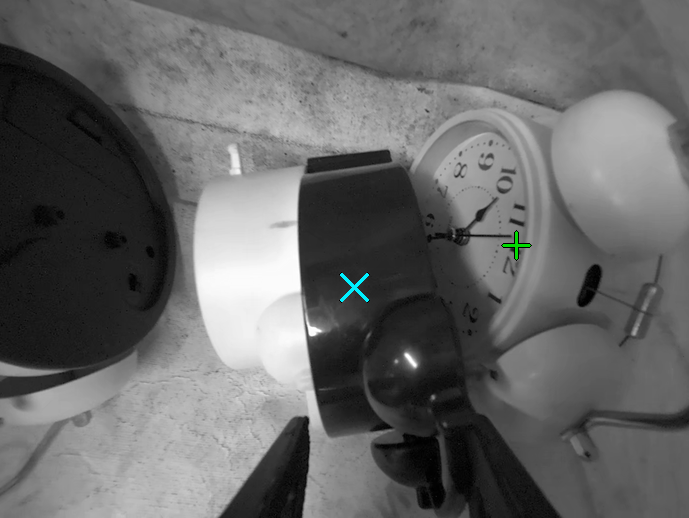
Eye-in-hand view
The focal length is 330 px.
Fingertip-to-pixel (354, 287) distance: 3.9 cm.
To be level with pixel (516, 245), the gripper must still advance 3.9 cm.
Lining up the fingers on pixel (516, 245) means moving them 4.3 cm right and 3.5 cm up.
